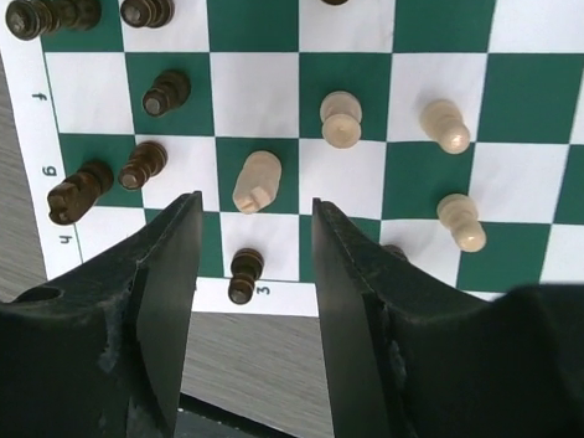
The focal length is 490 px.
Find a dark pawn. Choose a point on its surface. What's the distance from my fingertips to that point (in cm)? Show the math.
Where the fingertips would meet: pixel (254, 210), depth ≈ 14.9 cm
Dark pawn: pixel (246, 274), depth ≈ 21.8 cm
Ahead = object depth - fingertip depth = 21.8 - 14.9 = 6.9 cm
Right of the fingertips ≈ -0.5 cm
Down from the fingertips ≈ 3.7 cm
Total distance = √(ahead² + right² + down²) = √(6.9² + (-0.5)² + 3.7²) = 7.8 cm
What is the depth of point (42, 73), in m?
0.213
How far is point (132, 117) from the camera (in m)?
0.215
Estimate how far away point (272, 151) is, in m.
0.213
